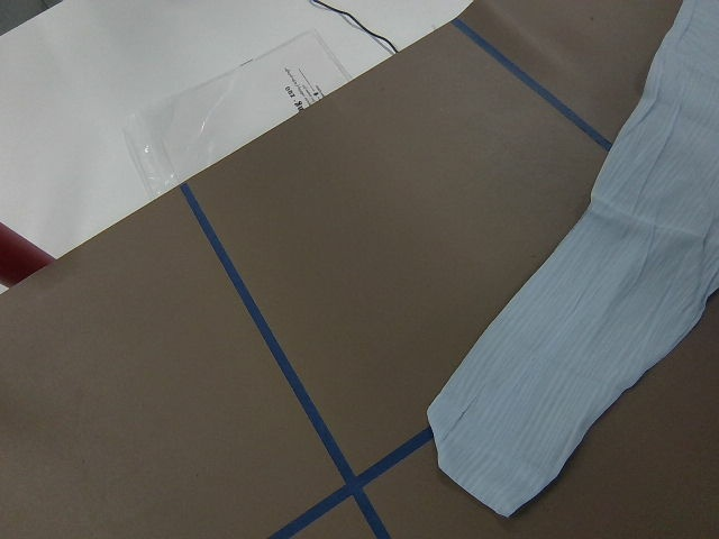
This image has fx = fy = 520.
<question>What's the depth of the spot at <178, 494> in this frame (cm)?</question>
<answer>About 46.7 centimeters.</answer>
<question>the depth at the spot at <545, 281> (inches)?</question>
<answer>The spot at <545, 281> sits about 19.4 inches away.</answer>
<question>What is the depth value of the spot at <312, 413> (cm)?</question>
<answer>It's roughly 47.8 centimeters from the lens.</answer>
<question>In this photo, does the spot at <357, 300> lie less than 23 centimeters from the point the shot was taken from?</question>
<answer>no</answer>
